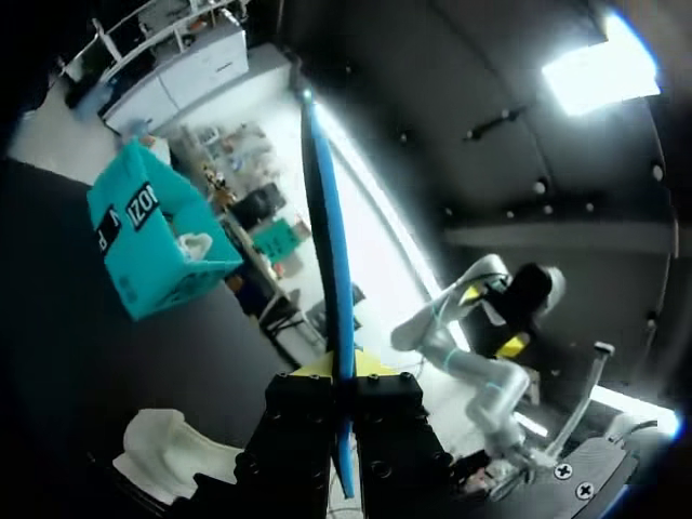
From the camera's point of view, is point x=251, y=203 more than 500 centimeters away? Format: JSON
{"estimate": false}
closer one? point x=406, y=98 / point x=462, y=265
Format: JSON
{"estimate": "point x=406, y=98"}
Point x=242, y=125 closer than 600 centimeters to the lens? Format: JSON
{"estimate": true}
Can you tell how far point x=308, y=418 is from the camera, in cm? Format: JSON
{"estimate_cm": 6}
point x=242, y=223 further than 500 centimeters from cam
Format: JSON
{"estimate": false}
